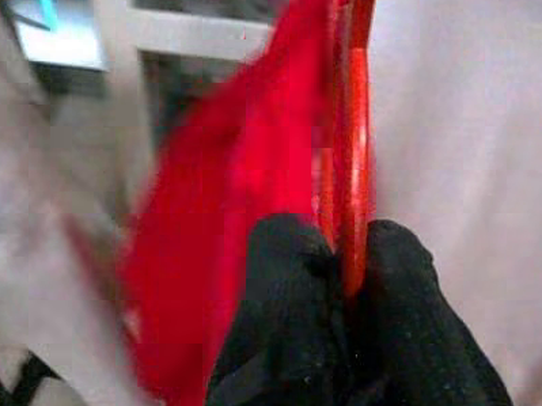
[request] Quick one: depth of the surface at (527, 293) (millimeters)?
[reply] about 334 millimeters
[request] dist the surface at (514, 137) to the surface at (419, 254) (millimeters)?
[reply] about 254 millimeters
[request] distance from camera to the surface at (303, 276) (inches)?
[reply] about 2.8 inches
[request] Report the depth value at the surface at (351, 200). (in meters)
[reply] about 0.080 meters
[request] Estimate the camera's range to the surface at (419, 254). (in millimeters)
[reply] about 79 millimeters
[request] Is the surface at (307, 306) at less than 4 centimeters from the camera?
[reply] no
